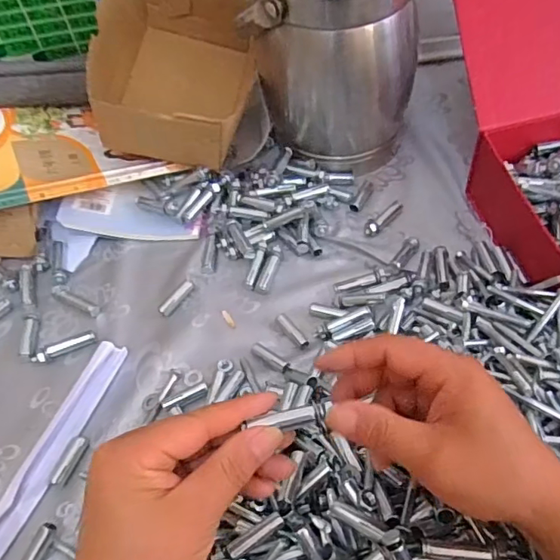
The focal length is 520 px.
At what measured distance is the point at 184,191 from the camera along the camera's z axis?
0.576 m

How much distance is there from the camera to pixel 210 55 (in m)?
0.659

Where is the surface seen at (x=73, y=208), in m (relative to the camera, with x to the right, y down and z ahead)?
(-0.210, -0.070, 0.561)

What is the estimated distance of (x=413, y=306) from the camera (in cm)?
45.6

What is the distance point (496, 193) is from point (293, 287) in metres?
0.212

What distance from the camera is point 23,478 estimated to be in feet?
1.332

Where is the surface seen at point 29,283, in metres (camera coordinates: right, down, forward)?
(-0.246, 0.006, 0.537)

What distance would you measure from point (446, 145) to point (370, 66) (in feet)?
0.469

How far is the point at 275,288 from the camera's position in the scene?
0.502m

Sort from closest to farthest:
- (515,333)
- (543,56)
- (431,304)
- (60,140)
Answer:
1. (515,333)
2. (431,304)
3. (543,56)
4. (60,140)

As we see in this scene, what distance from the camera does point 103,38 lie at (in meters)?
0.569

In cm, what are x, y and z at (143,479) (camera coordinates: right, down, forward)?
(-6.5, 9.7, 24.7)

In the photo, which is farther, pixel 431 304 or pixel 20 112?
pixel 20 112

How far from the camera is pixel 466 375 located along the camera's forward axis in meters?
0.260

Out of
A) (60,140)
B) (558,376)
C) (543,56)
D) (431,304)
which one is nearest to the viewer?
(558,376)

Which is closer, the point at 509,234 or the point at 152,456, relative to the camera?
the point at 152,456

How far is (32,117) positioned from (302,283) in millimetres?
350

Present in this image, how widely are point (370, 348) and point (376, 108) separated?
34.1cm

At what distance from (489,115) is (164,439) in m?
0.418

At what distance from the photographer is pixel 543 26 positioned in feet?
1.627

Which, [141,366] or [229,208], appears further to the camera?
[229,208]

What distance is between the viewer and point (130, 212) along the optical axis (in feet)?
1.861

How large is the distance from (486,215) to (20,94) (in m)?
0.508
